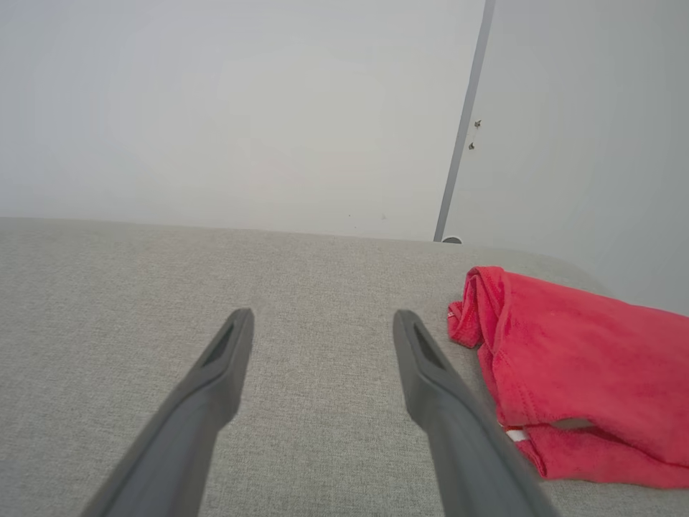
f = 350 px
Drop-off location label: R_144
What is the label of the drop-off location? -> The drop-off location label is R_144.
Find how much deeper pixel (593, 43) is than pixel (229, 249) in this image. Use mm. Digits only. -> 170
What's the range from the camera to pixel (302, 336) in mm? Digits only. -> 292
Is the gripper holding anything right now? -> No, the gripper's fingers are open and there is nothing between them.
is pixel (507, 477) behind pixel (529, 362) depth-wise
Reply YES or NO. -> NO.
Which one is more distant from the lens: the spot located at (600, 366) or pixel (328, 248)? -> pixel (328, 248)
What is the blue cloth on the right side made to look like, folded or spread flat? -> The cloth is red, not blue, and it's folded.
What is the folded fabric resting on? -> The folded fabric is resting on a grey, textured surface.
